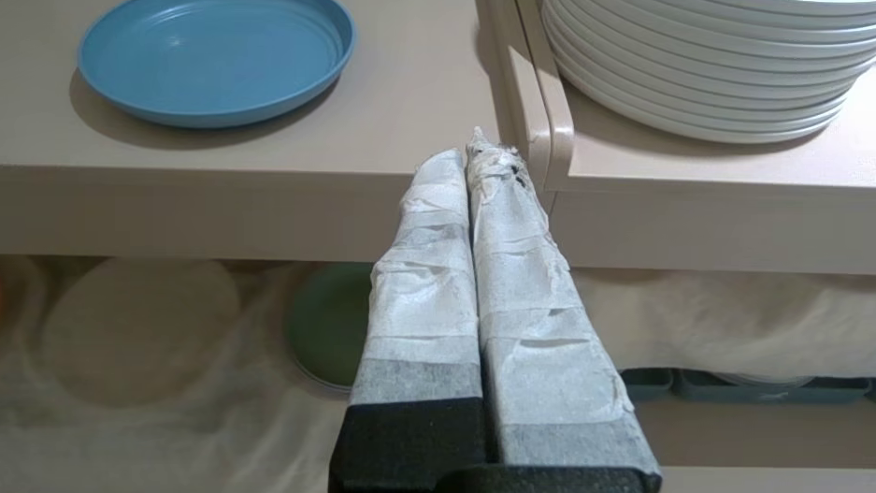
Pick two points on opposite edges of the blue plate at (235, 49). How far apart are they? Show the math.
Real span ≈ 19.3 cm
Endpoints: (83, 75), (354, 30)
Apparent span = √((354 - 83)² + (75 - 30)²) = 275 px
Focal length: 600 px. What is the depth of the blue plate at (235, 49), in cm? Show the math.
Depth = focal length · real span / apparent span = 600 · 19.3 / 275 = 42.1 cm
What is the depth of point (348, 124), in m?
0.413
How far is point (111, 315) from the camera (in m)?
0.786
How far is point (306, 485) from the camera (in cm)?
75.6
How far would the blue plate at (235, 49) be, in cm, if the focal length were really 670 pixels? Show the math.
Depth = focal length · real span / apparent span = 670 · 19.3 / 275 = 47.0 cm
